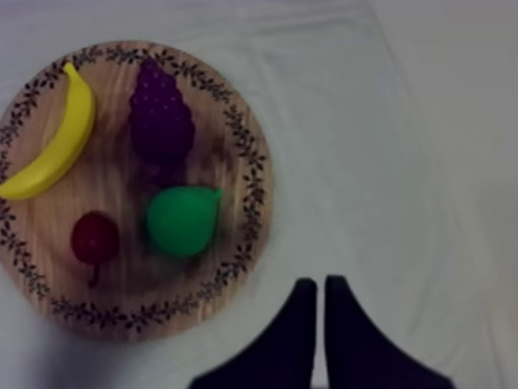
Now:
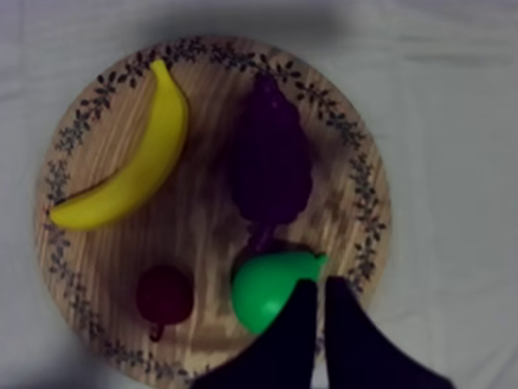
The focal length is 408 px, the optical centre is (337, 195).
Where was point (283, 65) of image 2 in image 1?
[160, 53]
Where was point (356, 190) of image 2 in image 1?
[234, 133]
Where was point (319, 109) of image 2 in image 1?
[192, 79]
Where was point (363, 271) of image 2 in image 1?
[256, 197]
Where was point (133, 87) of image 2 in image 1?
[52, 88]
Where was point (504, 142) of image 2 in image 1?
[354, 80]
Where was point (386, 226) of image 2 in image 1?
[266, 157]
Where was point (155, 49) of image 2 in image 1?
[65, 59]
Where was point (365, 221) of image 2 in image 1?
[246, 156]
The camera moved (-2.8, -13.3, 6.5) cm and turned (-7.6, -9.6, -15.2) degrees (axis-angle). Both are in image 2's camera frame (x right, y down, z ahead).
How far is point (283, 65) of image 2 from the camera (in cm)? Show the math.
Same point in image 1: (160, 53)
Lens distortion: too large to triangulate
Estimated depth ≈ 32.0 cm
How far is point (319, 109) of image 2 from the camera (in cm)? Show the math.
Same point in image 1: (192, 79)
Lens distortion: too large to triangulate
Estimated depth ≈ 33.4 cm
